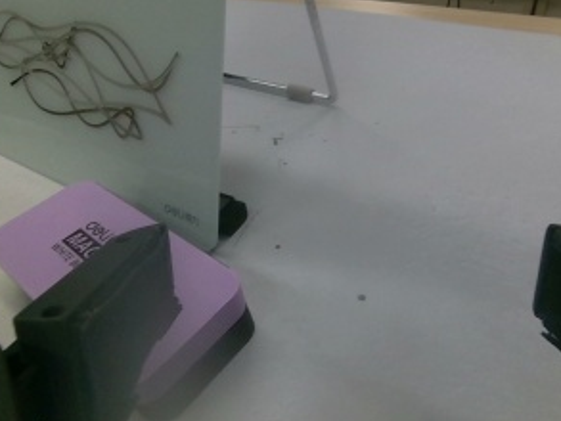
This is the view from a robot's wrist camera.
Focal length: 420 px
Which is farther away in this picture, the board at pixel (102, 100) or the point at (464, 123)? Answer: the point at (464, 123)
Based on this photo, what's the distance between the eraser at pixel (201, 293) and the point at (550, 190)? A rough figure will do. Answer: 17 cm
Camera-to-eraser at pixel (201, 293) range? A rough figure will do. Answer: 14 cm
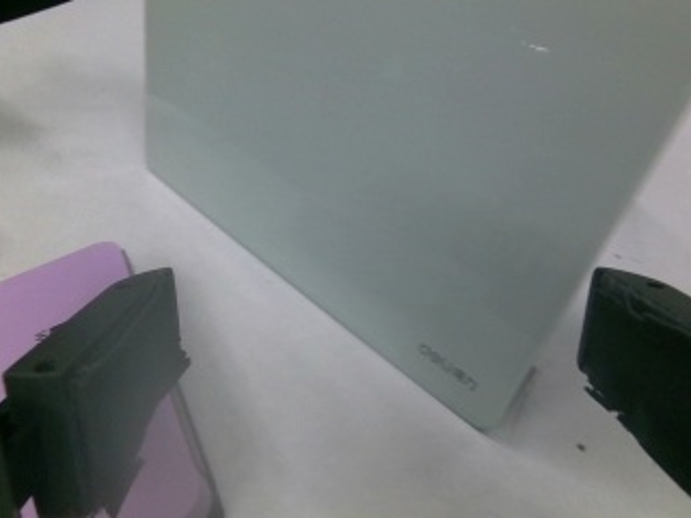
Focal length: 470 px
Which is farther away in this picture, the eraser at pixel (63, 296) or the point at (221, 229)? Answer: the point at (221, 229)
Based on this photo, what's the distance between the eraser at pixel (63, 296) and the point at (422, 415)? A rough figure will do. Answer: 13 cm
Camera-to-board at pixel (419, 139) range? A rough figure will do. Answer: 13 cm
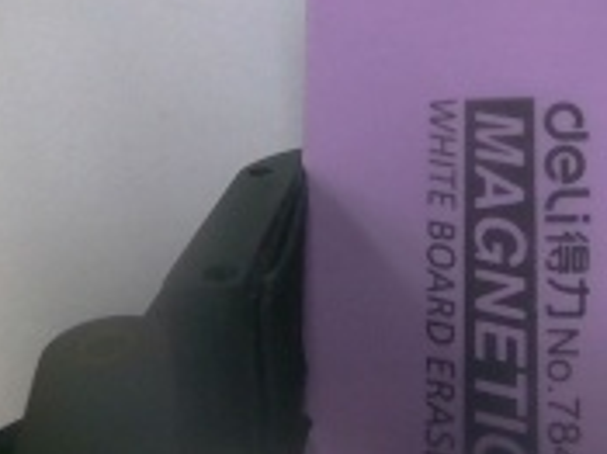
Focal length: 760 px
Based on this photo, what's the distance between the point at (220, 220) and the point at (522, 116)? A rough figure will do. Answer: 3 cm
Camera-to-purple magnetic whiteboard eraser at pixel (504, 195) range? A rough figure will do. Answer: 8 cm
